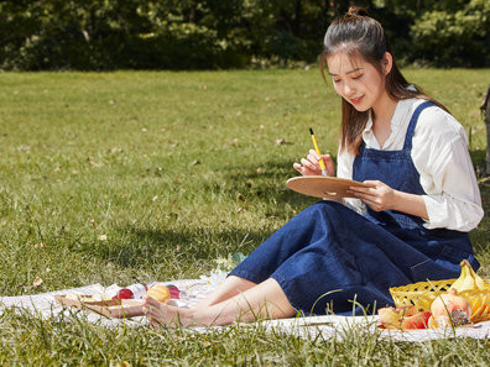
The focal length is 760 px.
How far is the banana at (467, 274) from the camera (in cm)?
319.5
